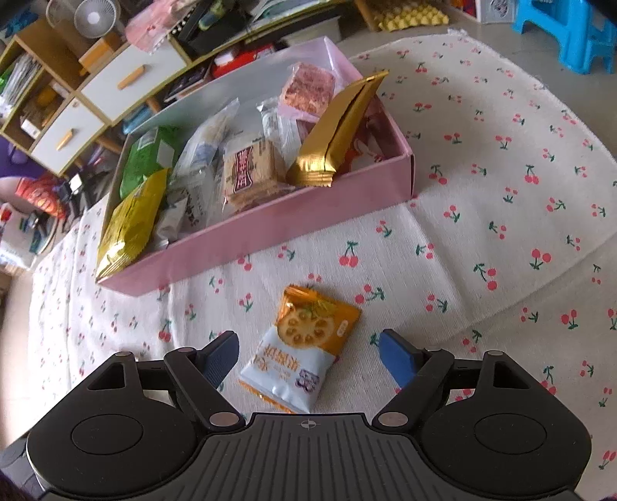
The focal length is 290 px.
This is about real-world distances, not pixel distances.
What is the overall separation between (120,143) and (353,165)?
1.217 metres

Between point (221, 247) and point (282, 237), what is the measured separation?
0.042 m

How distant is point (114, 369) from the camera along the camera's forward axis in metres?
0.072

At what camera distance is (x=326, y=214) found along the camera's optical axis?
17.9 centimetres

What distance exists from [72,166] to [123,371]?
52.97 inches

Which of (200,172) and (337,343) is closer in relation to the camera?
(337,343)

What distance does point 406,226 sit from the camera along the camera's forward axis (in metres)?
0.176

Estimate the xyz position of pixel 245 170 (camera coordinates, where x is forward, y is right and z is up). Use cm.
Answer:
(16.5, -3.9, 5.8)

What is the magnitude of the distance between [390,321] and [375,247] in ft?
0.158

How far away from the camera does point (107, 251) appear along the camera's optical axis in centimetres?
16.5

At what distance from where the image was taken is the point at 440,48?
0.721 ft

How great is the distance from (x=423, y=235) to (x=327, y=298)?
72 millimetres

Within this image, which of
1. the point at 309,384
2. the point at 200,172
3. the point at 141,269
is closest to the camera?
the point at 309,384

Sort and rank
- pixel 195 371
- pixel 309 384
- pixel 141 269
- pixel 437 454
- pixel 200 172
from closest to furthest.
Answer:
pixel 437 454 < pixel 195 371 < pixel 309 384 < pixel 141 269 < pixel 200 172

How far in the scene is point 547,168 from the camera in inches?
5.89

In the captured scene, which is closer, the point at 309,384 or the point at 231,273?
the point at 309,384

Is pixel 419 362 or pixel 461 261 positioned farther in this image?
pixel 461 261

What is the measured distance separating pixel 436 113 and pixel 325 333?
0.640 ft

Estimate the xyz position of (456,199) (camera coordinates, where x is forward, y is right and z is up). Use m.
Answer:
(0.170, 0.097, 0.044)

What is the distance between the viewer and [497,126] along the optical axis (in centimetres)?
17.5

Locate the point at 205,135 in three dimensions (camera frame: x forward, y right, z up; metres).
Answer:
(0.230, -0.094, 0.118)

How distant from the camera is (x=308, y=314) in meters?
0.165

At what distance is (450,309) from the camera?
0.150m
